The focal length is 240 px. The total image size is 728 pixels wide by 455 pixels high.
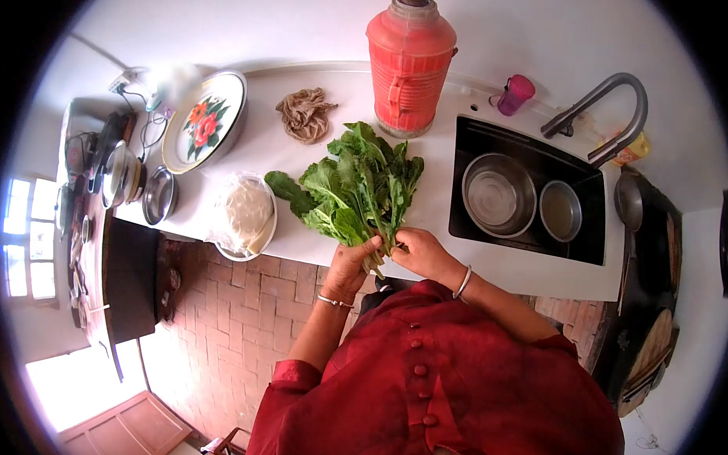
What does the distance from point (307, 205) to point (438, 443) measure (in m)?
0.544

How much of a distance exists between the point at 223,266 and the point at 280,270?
0.454m

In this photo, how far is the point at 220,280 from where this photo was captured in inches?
53.88

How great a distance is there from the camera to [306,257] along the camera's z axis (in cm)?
58.1

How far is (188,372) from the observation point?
51.86 inches

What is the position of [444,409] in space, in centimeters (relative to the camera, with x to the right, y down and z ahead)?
(6.7, 15.2, 15.0)

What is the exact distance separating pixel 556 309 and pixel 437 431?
128.6 cm

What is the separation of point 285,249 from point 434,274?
0.376 m

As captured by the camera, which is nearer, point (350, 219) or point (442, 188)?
point (350, 219)

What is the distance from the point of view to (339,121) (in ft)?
2.015

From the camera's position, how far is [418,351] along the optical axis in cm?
22.0

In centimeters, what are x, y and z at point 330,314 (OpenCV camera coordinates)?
(-5.6, 14.4, 37.6)

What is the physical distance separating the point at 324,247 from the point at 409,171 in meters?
0.272

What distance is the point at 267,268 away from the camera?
1.345 metres

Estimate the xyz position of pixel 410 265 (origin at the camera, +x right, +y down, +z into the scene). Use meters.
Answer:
(0.074, 0.060, 0.372)

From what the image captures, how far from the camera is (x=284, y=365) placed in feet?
1.071

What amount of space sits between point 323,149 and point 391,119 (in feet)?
0.638

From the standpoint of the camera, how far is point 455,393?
0.168 meters

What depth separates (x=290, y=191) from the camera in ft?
1.965
